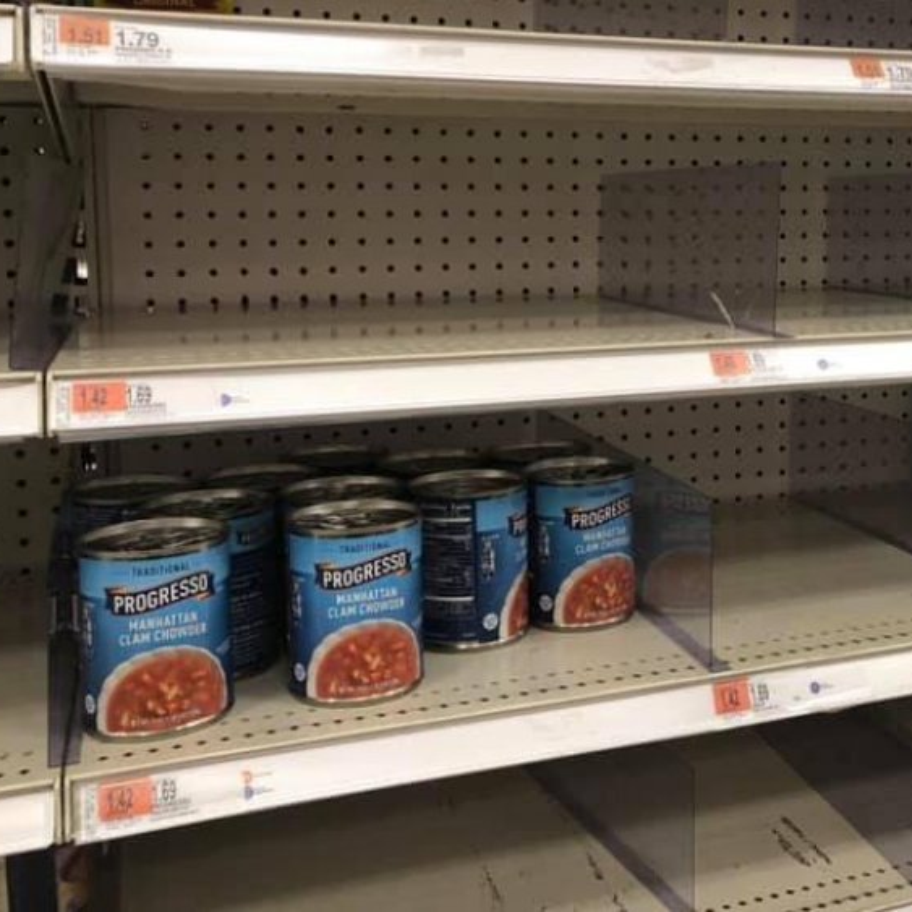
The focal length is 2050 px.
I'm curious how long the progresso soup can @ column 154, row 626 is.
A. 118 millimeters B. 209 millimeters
A
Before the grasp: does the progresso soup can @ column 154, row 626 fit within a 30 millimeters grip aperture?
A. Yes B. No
B
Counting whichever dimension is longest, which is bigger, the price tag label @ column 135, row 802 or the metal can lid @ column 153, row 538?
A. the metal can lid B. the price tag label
A
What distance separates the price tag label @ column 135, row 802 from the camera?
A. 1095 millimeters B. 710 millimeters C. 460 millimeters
A
